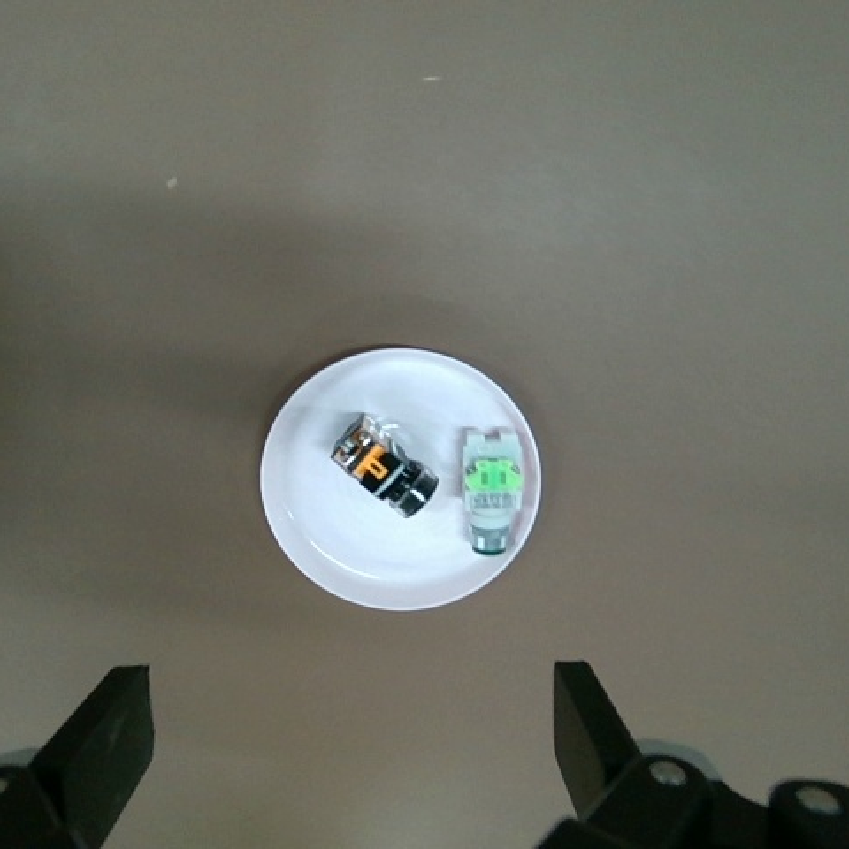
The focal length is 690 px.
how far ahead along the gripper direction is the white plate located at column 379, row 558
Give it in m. 0.310 m
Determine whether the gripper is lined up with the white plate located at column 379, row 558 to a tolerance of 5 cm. no
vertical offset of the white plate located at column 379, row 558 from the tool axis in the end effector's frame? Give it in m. down: 0.068 m
